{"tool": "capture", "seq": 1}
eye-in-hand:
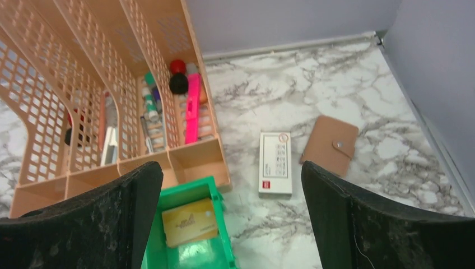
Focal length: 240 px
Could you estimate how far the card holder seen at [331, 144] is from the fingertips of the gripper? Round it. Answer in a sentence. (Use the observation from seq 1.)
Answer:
The card holder seen at [331, 144] sits 0.34 metres from the gripper's fingertips.
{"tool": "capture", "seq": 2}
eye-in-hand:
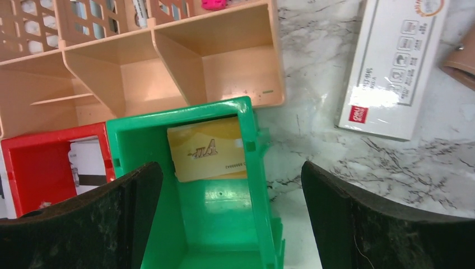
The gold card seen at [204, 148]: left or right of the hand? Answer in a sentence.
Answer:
Relative to the gripper, the gold card seen at [204, 148] is on the left.
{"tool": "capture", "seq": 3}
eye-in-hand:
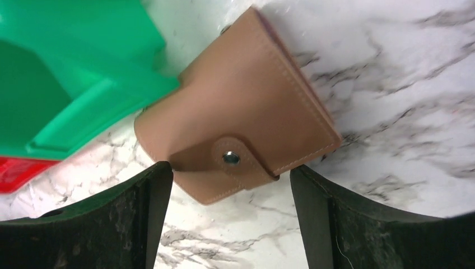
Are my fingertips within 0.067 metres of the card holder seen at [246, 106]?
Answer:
yes
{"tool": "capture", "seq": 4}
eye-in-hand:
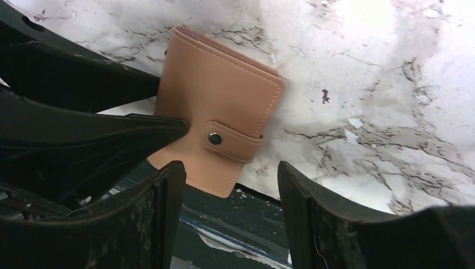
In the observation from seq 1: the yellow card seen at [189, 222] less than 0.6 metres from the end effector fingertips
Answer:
yes
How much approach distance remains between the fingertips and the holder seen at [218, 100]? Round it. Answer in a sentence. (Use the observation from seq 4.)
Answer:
Along the gripper's pointing direction, the holder seen at [218, 100] lies ahead of the fingertips by 0.03 metres.
